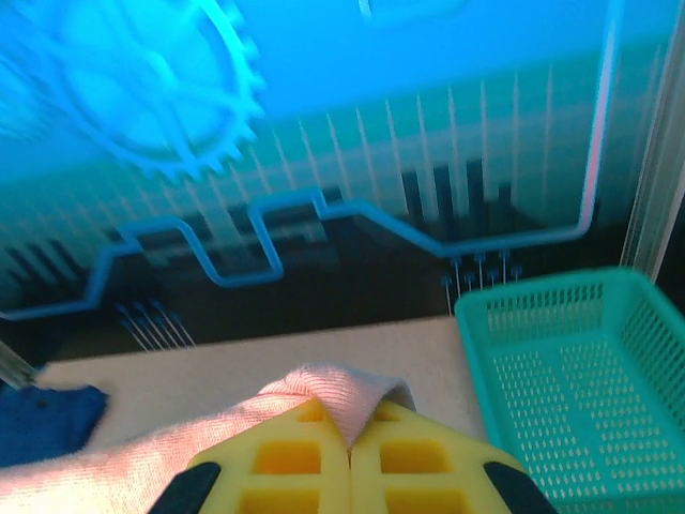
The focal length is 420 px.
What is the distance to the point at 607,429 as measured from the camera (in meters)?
0.532

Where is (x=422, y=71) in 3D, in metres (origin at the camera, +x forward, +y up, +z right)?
(0.483, 0.220, 0.090)

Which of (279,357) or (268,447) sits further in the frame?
(279,357)

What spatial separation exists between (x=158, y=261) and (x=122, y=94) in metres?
0.276

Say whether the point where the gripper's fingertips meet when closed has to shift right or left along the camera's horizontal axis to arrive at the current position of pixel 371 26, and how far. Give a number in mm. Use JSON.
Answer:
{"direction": "right", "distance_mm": 29}

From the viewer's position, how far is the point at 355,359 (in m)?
0.717

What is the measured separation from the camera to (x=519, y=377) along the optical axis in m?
0.616

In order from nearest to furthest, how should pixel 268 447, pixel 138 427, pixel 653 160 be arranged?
pixel 268 447, pixel 653 160, pixel 138 427

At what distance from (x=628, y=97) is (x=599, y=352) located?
352mm

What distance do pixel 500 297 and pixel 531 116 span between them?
254mm

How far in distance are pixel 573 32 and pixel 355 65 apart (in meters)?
0.236

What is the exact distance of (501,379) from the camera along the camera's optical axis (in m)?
0.621

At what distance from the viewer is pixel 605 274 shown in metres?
0.590

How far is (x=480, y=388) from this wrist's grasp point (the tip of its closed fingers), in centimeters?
47.1

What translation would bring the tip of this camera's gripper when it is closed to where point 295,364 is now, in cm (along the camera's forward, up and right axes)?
(64.5, -14.7, -8.6)

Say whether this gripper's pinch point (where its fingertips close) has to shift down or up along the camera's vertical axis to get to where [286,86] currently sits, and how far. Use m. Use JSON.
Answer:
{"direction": "up", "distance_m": 0.246}

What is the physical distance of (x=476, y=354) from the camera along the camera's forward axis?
0.572 meters

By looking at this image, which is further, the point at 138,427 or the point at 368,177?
the point at 138,427

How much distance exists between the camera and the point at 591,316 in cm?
62.2

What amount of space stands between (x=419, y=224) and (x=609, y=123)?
0.873 feet

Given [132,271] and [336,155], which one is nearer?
[336,155]

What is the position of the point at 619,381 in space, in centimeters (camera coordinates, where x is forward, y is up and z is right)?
(57.2, -16.6, 38.0)

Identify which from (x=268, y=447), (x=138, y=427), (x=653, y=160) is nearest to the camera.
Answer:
(x=268, y=447)

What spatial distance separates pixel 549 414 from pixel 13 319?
97.2 centimetres

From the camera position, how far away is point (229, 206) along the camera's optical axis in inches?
24.41

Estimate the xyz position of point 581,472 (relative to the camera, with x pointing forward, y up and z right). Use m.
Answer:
(0.504, -0.257, 0.289)

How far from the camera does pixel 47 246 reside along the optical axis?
693 millimetres
